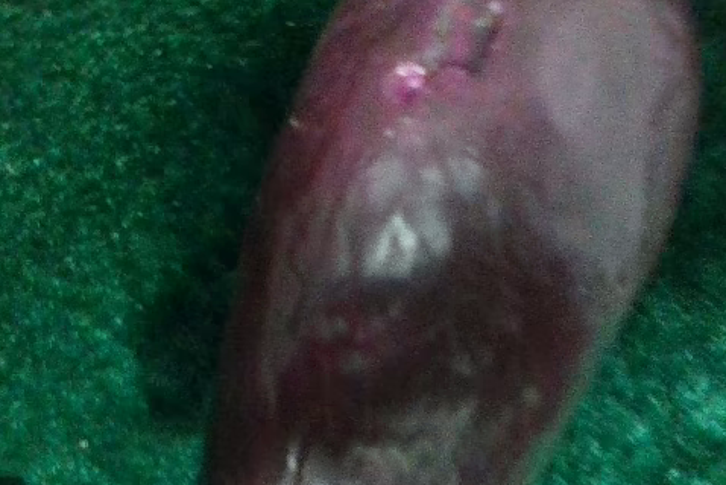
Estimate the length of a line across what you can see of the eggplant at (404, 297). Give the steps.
Actual span ~ 4.2 cm
Edges: (243, 249), (595, 355)
Apparent span = sqrt((595 - 243)**2 + (355 - 249)**2) = 368 px
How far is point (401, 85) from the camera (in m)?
0.091
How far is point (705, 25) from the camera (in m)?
0.124
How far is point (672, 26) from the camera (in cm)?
9.6
